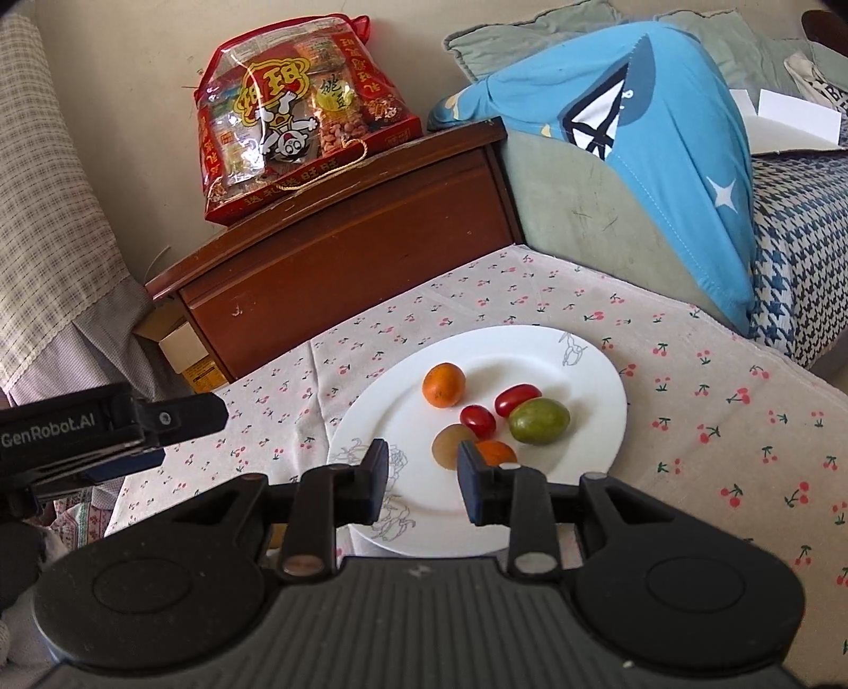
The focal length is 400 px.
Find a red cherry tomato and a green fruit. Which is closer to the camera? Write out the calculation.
Red cherry tomato: at (513, 396), depth ≈ 24.1 cm
Green fruit: at (537, 422), depth ≈ 21.1 cm
Comparison: 21.1 < 24.1
Closer to the camera: green fruit
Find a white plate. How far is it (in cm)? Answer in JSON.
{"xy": [422, 518], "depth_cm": 20.5}
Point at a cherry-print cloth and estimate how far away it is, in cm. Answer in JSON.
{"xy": [734, 434], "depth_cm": 16.5}
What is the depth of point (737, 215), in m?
0.189
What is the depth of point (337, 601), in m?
0.048
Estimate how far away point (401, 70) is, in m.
0.668
